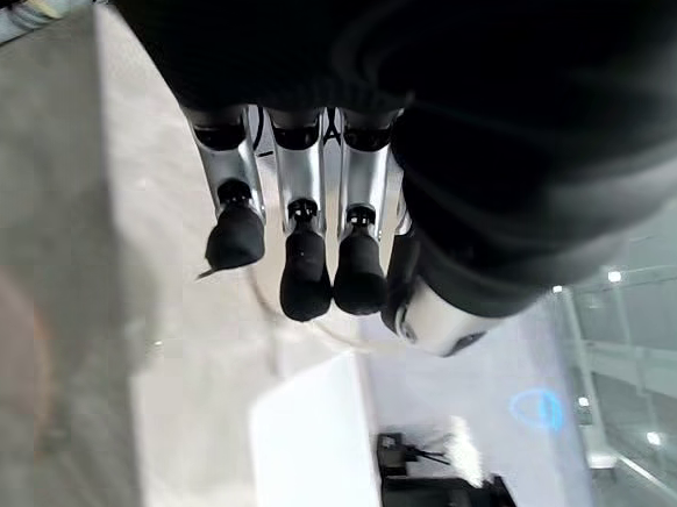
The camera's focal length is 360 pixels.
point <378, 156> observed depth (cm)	12.2
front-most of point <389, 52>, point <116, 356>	point <389, 52>
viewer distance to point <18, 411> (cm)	16.0
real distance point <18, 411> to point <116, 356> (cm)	5.8
